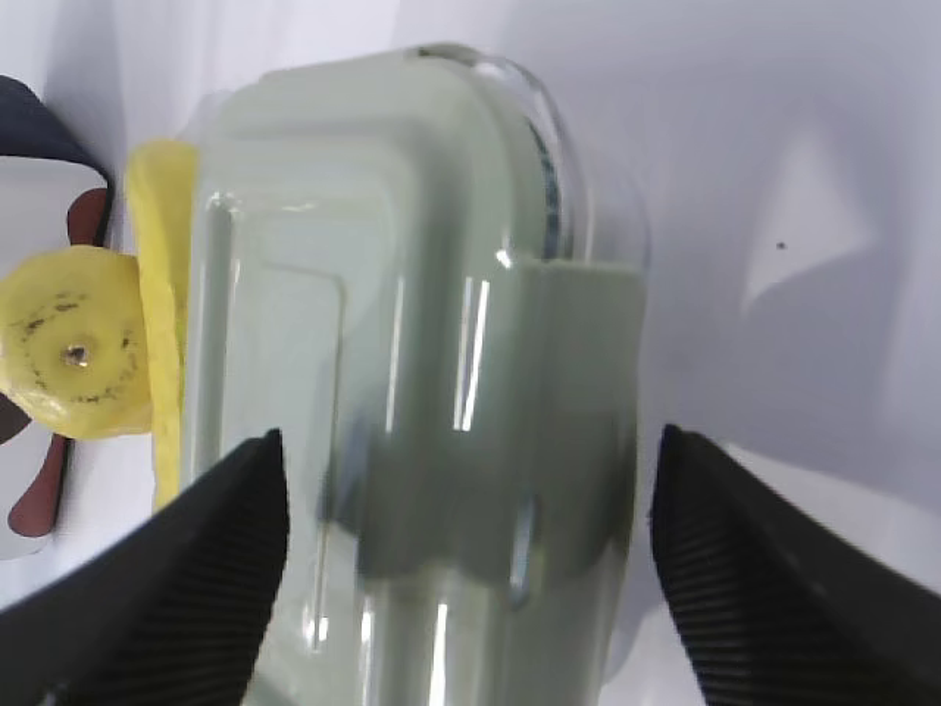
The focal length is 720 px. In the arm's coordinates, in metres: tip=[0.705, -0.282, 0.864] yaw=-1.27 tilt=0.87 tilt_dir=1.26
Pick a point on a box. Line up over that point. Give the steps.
Box: pixel (412, 294)
Where the gripper would land: (467, 477)
Gap right in the picture ≈ 0.011 m (measured in the arm's xy plane; from this camera angle, the point appears left of the landing spot)
Gap up in the picture ≈ 0.029 m
Picture right, in the arm's axes = (cos(yaw), sin(yaw)) = (cos(-1.27), sin(-1.27)) = (0.296, -0.955)
Picture up, in the arm's axes = (-sin(yaw), cos(yaw)) = (0.955, 0.296)
Move = gap right × picture right + gap up × picture up = 0.011 × (0.296, -0.955) + 0.029 × (0.955, 0.296) = (0.031, -0.002) m
Target = tip + move = (0.705, -0.282) + (0.031, -0.002) = (0.736, -0.284) m
Length of the move = √(0.031² + (-0.002)²) = 0.031 m
Lined up already (within 0.02 m)? 0.031 ≥ 0.02, so no
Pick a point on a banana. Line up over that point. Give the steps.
Banana: pixel (147, 281)
Where the gripper would land: (467, 477)
Gap right in the picture ≈ -0.148 m
Gap up in the picture ≈ 0.043 m
Picture right, in the arm's axes = (cos(yaw), sin(yaw)) = (cos(-1.27), sin(-1.27)) = (0.296, -0.955)
Picture up, in the arm's axes = (-sin(yaw), cos(yaw)) = (0.955, 0.296)
Move = gap right × picture right + gap up × picture up = -0.148 × (0.296, -0.955) + 0.043 × (0.955, 0.296) = (-0.003, 0.154) m
Target = tip + move = (0.705, -0.282) + (-0.003, 0.154) = (0.702, -0.128) m
Length of the move = √((-0.003)² + 0.154²) = 0.154 m
Lined up already (within 0.02 m)? 0.154 ≥ 0.02, so no
